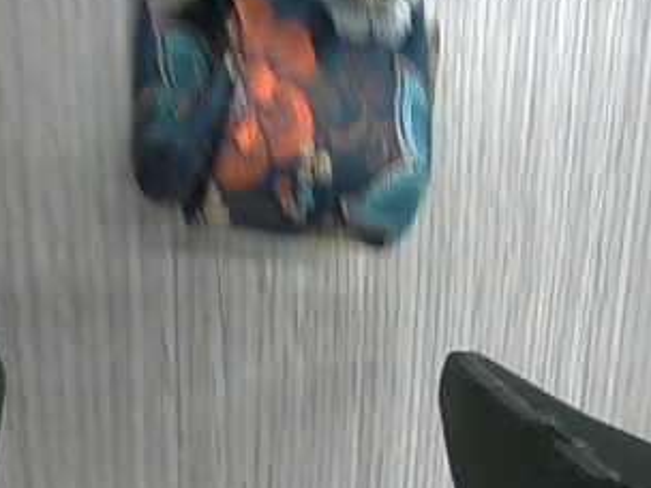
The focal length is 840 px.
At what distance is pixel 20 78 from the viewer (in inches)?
6.18

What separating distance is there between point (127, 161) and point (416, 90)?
0.192 ft

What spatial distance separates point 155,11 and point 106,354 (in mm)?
70

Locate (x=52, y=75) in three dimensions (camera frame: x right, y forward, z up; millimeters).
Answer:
(-52, 158, 32)

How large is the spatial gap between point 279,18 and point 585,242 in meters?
0.09

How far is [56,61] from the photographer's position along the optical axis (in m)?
0.16

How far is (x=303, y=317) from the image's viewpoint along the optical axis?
17.9cm

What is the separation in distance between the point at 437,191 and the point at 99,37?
75 mm

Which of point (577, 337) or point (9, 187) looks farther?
point (577, 337)

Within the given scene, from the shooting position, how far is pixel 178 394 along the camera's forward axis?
0.581ft

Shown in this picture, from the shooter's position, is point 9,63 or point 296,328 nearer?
point 9,63

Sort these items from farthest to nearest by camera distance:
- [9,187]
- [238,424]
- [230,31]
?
[238,424]
[9,187]
[230,31]

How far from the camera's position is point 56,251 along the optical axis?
16.5 cm

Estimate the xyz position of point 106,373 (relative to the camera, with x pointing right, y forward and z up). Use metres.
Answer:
(-0.046, 0.173, -0.027)

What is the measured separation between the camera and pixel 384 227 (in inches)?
5.92

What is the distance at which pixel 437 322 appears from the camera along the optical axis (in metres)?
0.19

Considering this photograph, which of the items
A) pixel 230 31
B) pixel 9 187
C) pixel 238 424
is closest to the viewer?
pixel 230 31

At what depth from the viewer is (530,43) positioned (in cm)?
17.7

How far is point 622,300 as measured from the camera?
0.639 ft

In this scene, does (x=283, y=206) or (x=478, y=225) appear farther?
(x=478, y=225)

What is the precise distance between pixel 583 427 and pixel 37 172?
110 mm

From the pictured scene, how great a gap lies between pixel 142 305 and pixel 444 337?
66 mm

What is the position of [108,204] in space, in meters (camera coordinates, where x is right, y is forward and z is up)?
(-0.044, 0.165, 0.008)
